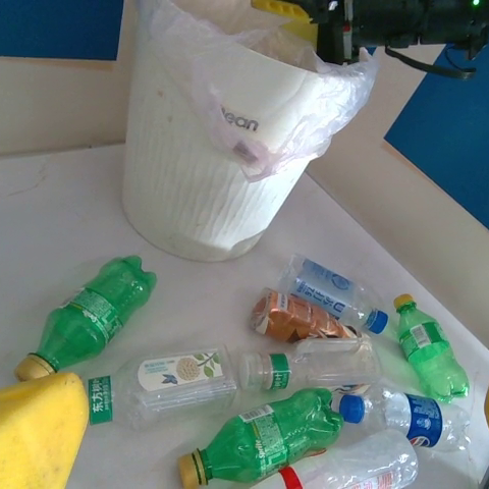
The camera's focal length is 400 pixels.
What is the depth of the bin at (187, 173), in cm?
44.3
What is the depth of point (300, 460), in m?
0.383
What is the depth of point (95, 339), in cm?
37.9
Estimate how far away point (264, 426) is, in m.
0.372
